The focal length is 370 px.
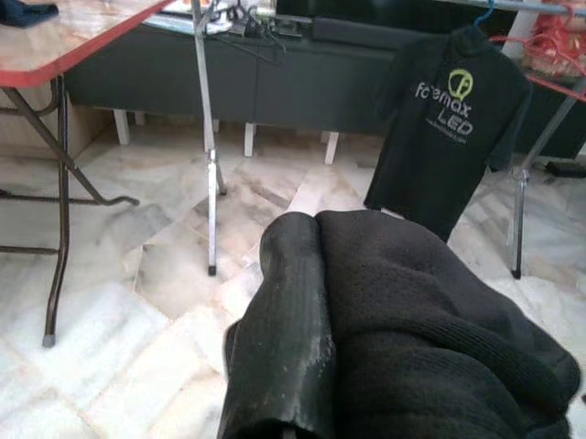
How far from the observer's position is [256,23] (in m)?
1.366

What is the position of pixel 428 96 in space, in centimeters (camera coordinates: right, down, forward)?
(38.4, -35.6, 103.6)

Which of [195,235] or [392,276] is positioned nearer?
[392,276]

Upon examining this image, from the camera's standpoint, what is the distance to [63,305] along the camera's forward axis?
3.168ft

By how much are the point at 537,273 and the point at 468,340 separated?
4.970 ft

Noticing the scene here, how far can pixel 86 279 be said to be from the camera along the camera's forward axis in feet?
3.415

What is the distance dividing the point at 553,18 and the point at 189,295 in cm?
173.1

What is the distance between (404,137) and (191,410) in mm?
936

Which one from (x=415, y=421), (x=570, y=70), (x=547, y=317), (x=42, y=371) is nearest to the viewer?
(x=415, y=421)

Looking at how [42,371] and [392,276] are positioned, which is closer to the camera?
[392,276]

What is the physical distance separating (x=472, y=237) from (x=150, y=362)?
121.4cm

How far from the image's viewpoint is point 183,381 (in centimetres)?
85.4

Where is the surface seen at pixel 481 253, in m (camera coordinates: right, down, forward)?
(0.696, 0.119, 1.356)

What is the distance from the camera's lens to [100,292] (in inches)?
39.92

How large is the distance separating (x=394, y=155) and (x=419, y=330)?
1162mm

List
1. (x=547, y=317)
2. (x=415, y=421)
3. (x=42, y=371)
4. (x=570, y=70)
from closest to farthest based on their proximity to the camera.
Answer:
1. (x=415, y=421)
2. (x=42, y=371)
3. (x=547, y=317)
4. (x=570, y=70)

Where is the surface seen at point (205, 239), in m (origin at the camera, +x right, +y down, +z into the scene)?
(-0.297, 0.059, 1.241)

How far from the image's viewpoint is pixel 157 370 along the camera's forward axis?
866mm

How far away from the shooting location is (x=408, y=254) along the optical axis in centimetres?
9.0

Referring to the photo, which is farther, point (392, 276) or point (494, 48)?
point (494, 48)

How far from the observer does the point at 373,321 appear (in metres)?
0.067

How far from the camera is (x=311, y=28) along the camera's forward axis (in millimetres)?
1478

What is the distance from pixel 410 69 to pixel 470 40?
0.175 meters
